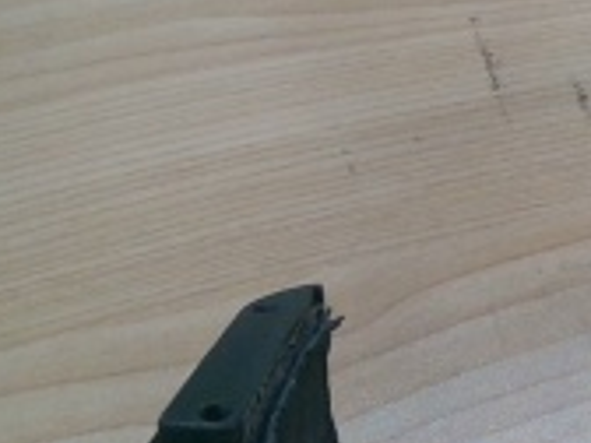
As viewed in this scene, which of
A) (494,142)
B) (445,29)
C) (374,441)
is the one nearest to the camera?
(374,441)

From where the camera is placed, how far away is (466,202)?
0.183 meters

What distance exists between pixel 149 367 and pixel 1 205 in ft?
0.212

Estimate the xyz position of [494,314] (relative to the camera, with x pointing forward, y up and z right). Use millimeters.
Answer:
(165, -21, 44)

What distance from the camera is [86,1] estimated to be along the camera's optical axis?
9.89 inches

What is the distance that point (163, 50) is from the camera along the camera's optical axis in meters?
0.233

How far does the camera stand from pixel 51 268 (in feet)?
0.644

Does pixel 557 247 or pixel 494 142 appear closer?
pixel 557 247

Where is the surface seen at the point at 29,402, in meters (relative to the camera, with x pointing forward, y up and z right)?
(0.176, -0.040, -0.057)

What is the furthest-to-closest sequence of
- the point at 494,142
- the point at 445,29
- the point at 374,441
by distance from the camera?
1. the point at 445,29
2. the point at 494,142
3. the point at 374,441

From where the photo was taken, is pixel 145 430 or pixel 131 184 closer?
pixel 145 430

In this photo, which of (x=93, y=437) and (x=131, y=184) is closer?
(x=93, y=437)

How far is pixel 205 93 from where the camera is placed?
220 millimetres

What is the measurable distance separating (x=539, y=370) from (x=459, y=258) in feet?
0.110

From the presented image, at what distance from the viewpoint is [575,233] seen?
0.565 feet

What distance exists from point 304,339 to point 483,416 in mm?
77

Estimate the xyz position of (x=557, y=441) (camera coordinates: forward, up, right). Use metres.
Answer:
(0.145, -0.045, 0.053)

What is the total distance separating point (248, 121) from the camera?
0.212 meters

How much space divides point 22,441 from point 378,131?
11.0 centimetres

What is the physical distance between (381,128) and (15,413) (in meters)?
0.109

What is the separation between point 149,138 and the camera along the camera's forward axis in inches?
8.45

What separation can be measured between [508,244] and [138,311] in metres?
0.087

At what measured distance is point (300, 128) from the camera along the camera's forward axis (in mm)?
207
